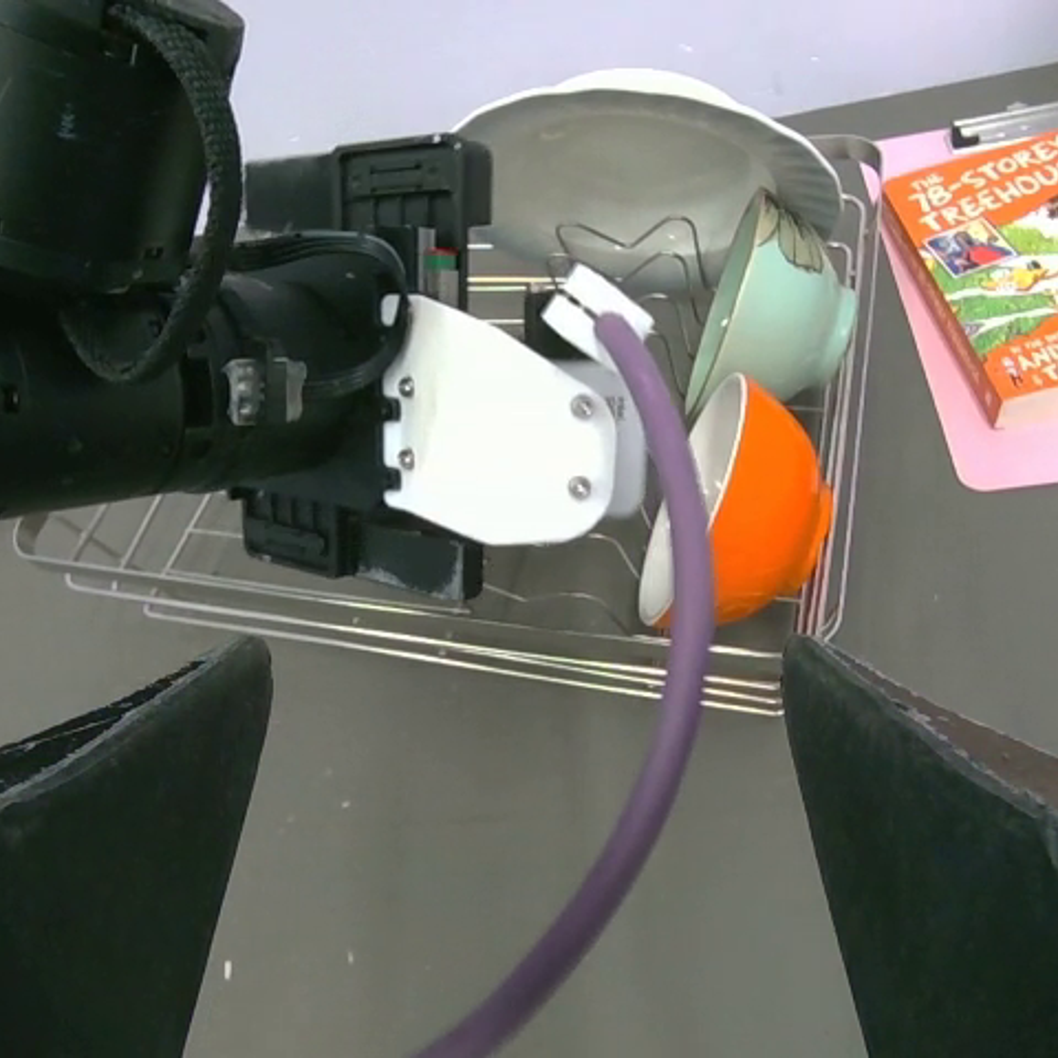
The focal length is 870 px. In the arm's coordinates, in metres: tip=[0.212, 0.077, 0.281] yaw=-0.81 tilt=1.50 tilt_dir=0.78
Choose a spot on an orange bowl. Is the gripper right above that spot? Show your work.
Orange bowl: at (754, 457)
Spot straight below the gripper: (684, 951)
Offset right in the image ≈ 0.054 m
Offset up in the image ≈ 0.150 m
Image right, in the arm's axes = (cos(yaw), sin(yaw)) = (cos(-0.81), sin(-0.81)) = (0.689, -0.724)
Image up, in the arm's axes = (-sin(yaw), cos(yaw)) = (0.724, 0.689)
Move = offset right · image right + offset up · image up = 0.054 · (0.689, -0.724) + 0.150 · (0.724, 0.689) = (0.146, 0.064) m
Goal = tip + move = (0.212, 0.077) + (0.146, 0.064) = (0.358, 0.141) m
Length of the move = √(0.146² + 0.064²) = 0.159 m
Lined up (within 0.02 m)? 0.159 ≥ 0.02, so no
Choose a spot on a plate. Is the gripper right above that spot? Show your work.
Plate: at (613, 153)
Spot straight below the gripper: (684, 951)
Offset right in the image ≈ 0.012 m (measured parallel to the ground, though from here the point appears left of the landing spot)
Offset up in the image ≈ 0.334 m
Image right, in the arm's axes = (cos(yaw), sin(yaw)) = (cos(-0.81), sin(-0.81)) = (0.689, -0.724)
Image up, in the arm's axes = (-sin(yaw), cos(yaw)) = (0.724, 0.689)
Move = offset right · image right + offset up · image up = 0.012 · (0.689, -0.724) + 0.334 · (0.724, 0.689) = (0.250, 0.221) m
Goal = tip + move = (0.212, 0.077) + (0.250, 0.221) = (0.462, 0.298) m
Length of the move = √(0.250² + 0.221²) = 0.334 m
Lined up (within 0.02 m)? 0.334 ≥ 0.02, so no
